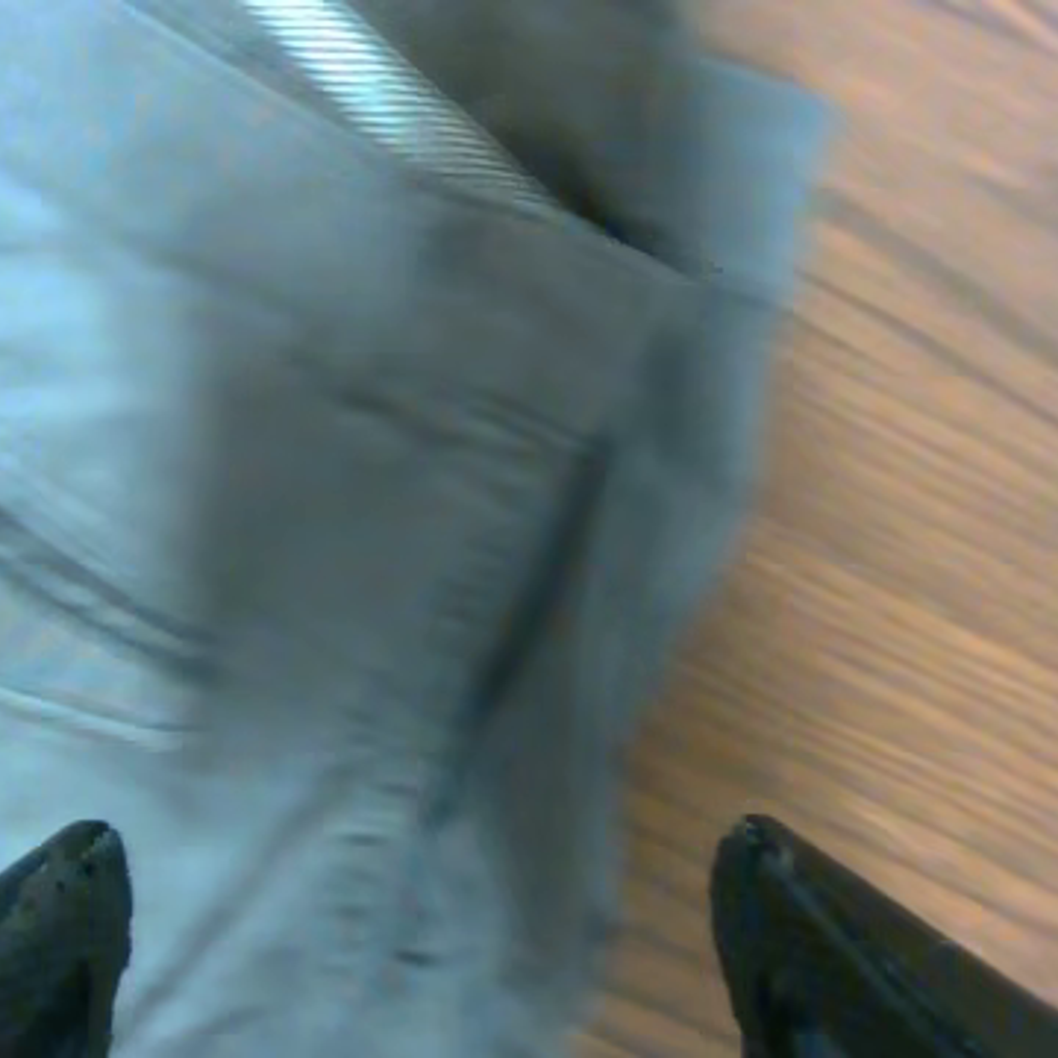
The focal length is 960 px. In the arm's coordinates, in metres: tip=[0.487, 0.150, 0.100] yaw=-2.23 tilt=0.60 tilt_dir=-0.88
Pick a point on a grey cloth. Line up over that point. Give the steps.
Grey cloth: at (113, 459)
Spot straight below the gripper: (348, 769)
Offset right in the picture ≈ -0.046 m
Offset up in the picture ≈ 0.057 m
Picture right, in the arm's axes = (cos(yaw), sin(yaw)) = (cos(-2.23), sin(-2.23)) = (-0.612, -0.790)
Picture up, in the arm's axes = (-sin(yaw), cos(yaw)) = (0.790, -0.612)
Move = offset right × picture right + offset up × picture up = -0.046 × (-0.612, -0.790) + 0.057 × (0.790, -0.612) = (0.073, 0.001) m
New position = tip + move = (0.487, 0.150) + (0.073, 0.001) = (0.560, 0.151) m
Length of the move = √(0.073² + 0.001²) = 0.073 m
Lined up to begin with (within 0.02 m)? 0.073 ≥ 0.02, so no
